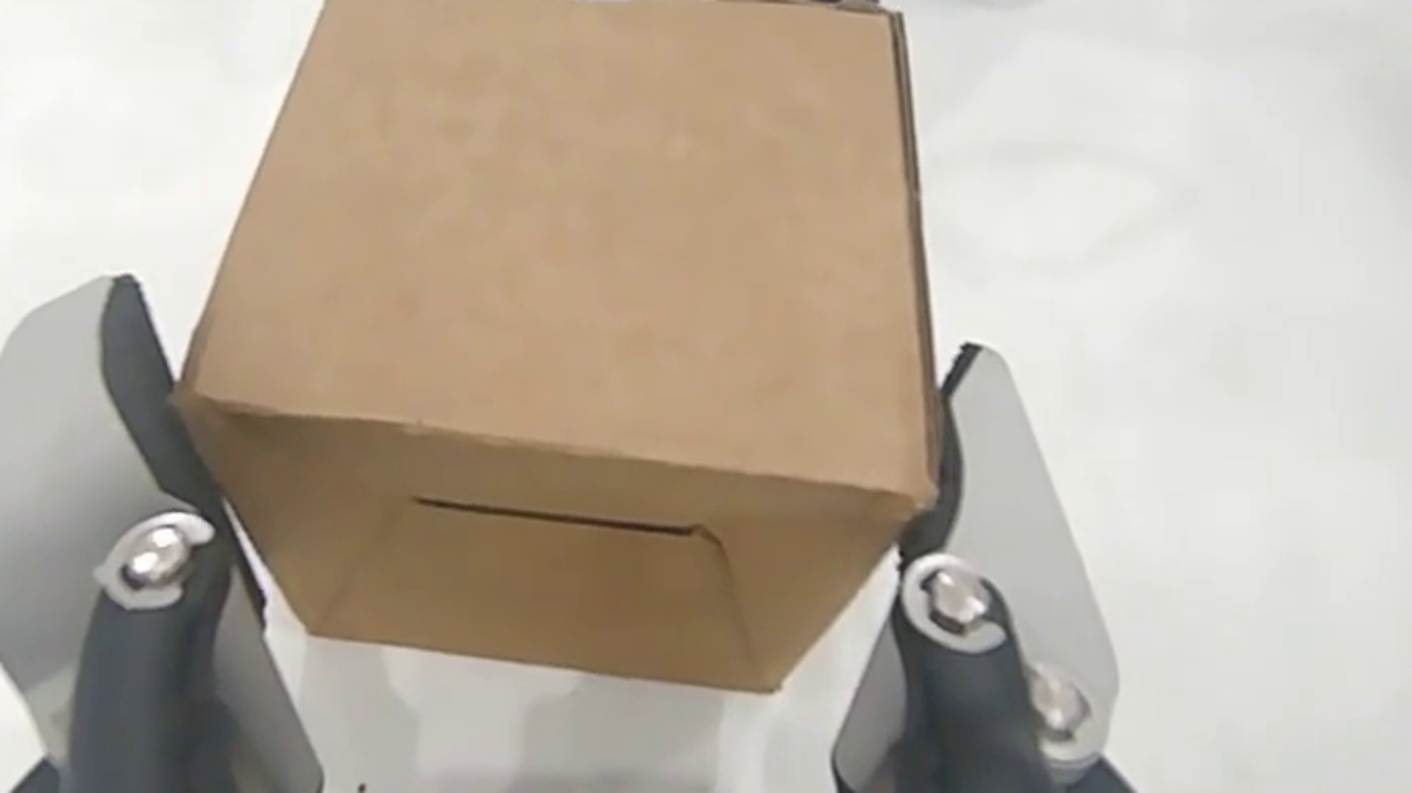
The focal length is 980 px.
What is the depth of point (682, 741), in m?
0.155
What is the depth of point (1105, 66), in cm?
25.8
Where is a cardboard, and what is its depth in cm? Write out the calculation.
Location: (562, 348)
Opposite edges: (237, 223), (937, 415)
Size in pixels = sqrt((937 - 237)**2 + (415 - 223)**2) = 726 px
Physical size ~ 7.7 cm
Depth = focal length * physical size / size in pixels = 980 * 7.7 / 726 = 10.4 cm
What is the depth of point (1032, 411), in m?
0.195
